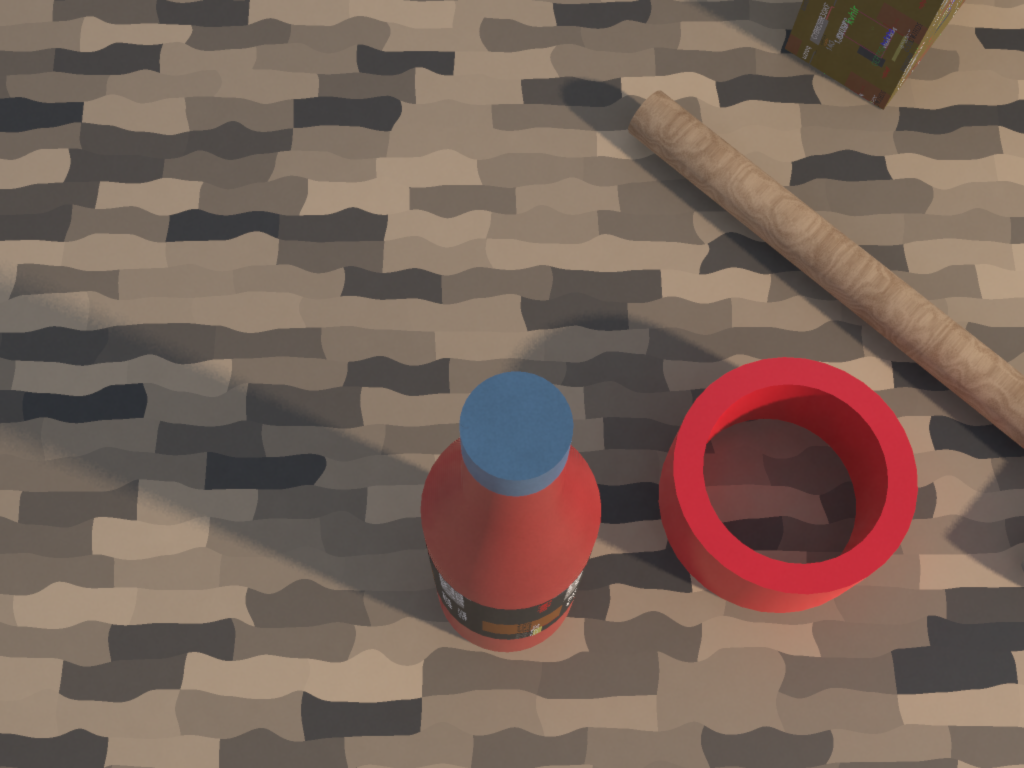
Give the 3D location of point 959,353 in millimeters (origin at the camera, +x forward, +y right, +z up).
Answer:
(563, 198, 14)

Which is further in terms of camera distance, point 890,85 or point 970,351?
point 890,85

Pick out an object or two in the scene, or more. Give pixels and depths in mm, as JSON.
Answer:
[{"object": "bottle", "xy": [510, 515], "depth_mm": 365}]

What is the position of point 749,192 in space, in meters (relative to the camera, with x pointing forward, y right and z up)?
(0.588, 0.110, 0.089)

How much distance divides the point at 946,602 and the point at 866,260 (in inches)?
6.13

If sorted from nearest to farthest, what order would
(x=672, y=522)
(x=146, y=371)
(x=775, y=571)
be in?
(x=775, y=571) < (x=672, y=522) < (x=146, y=371)

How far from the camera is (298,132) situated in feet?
2.042

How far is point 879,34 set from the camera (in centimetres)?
58.9

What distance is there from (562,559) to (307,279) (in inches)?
9.73

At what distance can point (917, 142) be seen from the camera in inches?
24.65

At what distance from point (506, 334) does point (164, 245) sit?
0.168 m

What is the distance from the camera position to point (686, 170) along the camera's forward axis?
60.1cm

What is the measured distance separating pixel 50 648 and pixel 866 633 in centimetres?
34.9

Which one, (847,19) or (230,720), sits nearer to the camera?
(230,720)

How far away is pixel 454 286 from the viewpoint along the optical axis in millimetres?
597

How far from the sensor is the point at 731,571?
1.663 feet

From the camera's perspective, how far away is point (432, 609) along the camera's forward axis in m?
0.547

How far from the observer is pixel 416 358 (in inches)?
23.02
